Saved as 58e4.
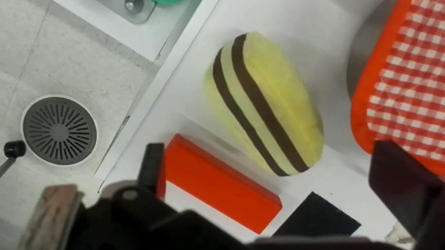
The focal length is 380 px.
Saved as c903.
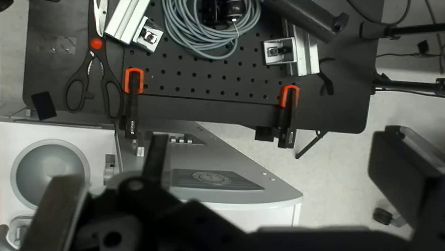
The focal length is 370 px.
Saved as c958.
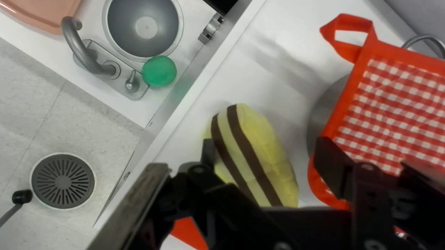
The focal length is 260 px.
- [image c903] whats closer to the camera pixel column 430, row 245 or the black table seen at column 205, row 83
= pixel column 430, row 245
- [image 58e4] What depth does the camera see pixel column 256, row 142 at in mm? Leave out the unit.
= 225
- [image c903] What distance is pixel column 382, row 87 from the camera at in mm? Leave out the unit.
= 823
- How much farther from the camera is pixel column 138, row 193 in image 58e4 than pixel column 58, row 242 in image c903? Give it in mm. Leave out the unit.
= 26
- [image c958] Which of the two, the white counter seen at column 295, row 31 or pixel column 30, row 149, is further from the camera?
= pixel column 30, row 149
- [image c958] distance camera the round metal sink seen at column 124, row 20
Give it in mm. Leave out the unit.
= 537
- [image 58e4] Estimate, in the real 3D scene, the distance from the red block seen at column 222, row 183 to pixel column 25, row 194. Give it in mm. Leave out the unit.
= 1207
